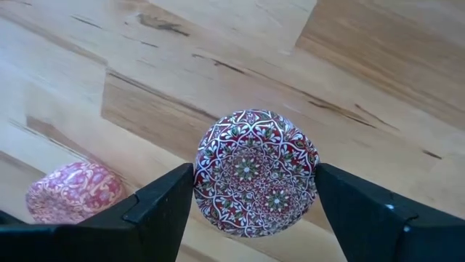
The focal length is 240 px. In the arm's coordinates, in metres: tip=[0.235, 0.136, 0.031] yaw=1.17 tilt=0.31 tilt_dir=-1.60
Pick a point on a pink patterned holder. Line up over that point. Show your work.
Pink patterned holder: pixel (256, 171)
Where the gripper would land: (260, 172)
Error right in the image ≈ -0.001 m
Error up in the image ≈ 0.003 m
Image right, in the arm's axes = (cos(yaw), sin(yaw)) = (cos(1.17), sin(1.17)) = (0.390, 0.921)
Image up, in the arm's axes = (-sin(yaw), cos(yaw)) = (-0.921, 0.390)
Move = error right · image right + error up · image up = -0.001 · (0.390, 0.921) + 0.003 · (-0.921, 0.390) = (-0.003, 0.000) m
Target = tip + move = (0.235, 0.136) + (-0.003, 0.000) = (0.232, 0.136) m
Distance to move = √((-0.003)² + 0.000²) = 0.003 m
Lined up already (within 0.02 m)? 0.003 < 0.02, so yes
